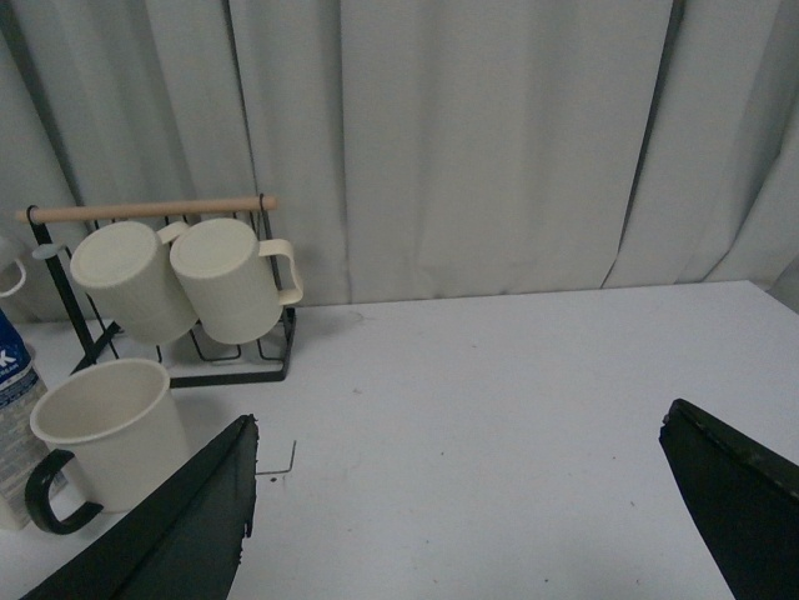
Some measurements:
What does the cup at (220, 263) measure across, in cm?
About 10.0cm
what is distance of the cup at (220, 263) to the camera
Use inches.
About 16.4in
